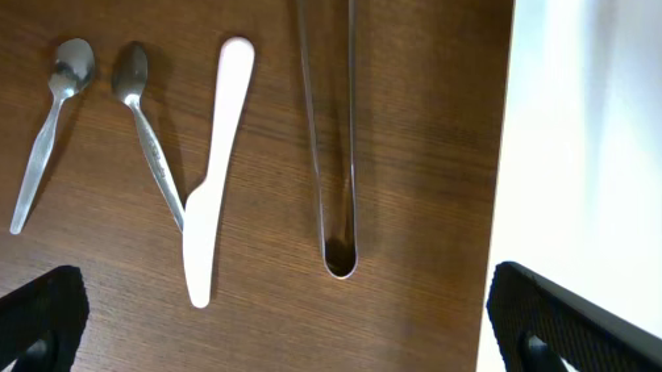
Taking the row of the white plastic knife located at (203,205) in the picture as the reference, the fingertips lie below it.
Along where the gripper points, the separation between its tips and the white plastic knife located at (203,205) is 6.2 inches.
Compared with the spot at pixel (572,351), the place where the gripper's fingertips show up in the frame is higher.
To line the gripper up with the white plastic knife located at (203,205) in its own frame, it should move 2.2 inches to the left and 3.5 inches down.
